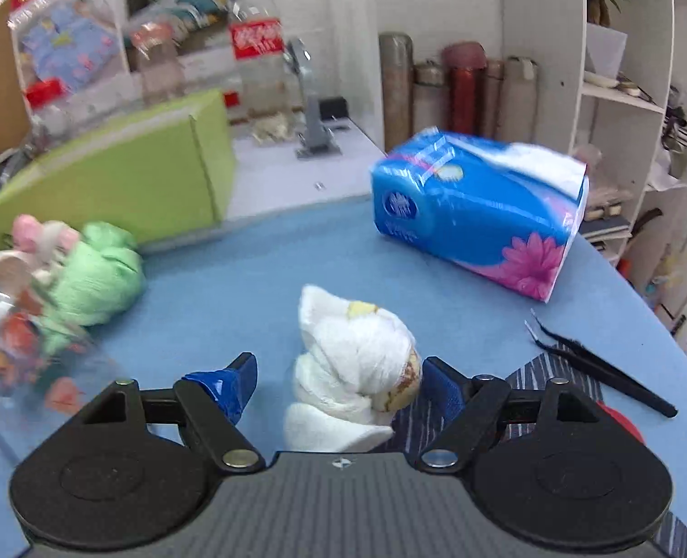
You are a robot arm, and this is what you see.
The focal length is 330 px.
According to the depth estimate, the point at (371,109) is 36 centimetres from the camera.
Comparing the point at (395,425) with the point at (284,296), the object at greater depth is the point at (284,296).
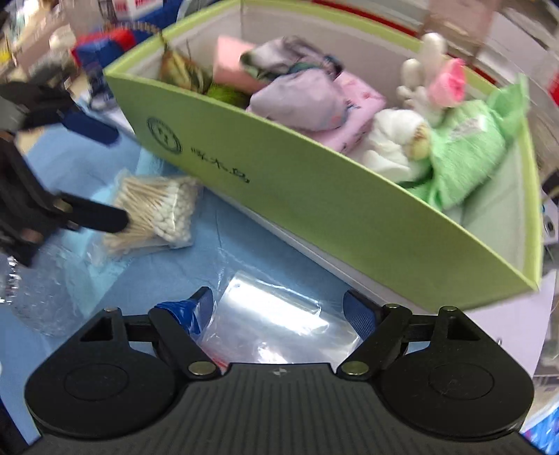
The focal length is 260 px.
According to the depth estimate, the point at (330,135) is 16 centimetres from the camera.
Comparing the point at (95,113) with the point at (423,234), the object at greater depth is the point at (95,113).
